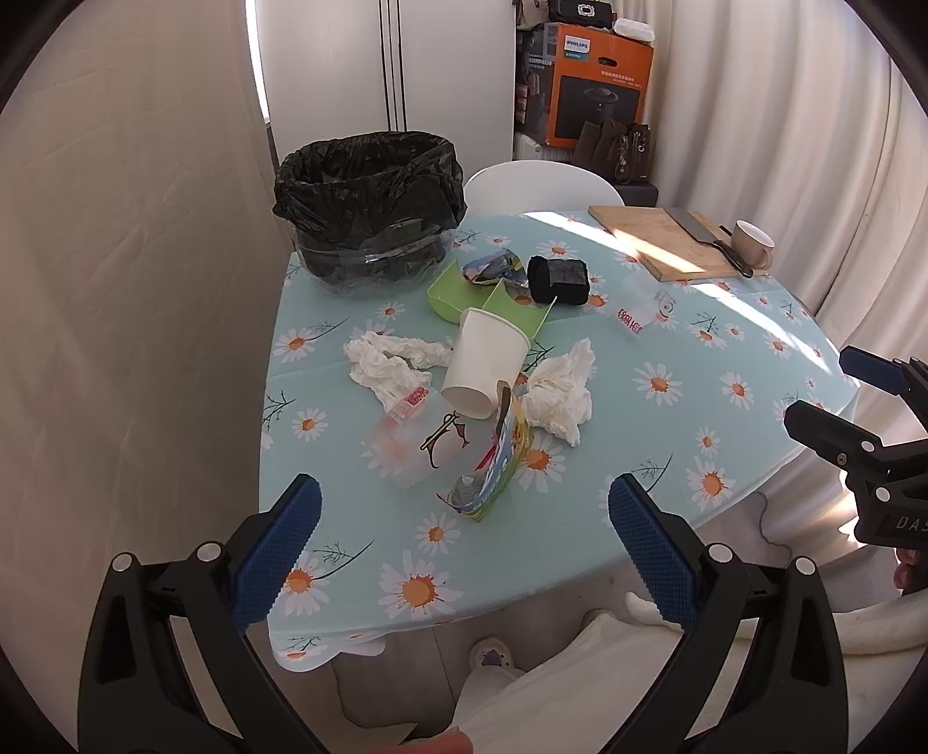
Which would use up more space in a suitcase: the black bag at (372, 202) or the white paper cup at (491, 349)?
the black bag
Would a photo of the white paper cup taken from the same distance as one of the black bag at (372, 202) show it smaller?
yes
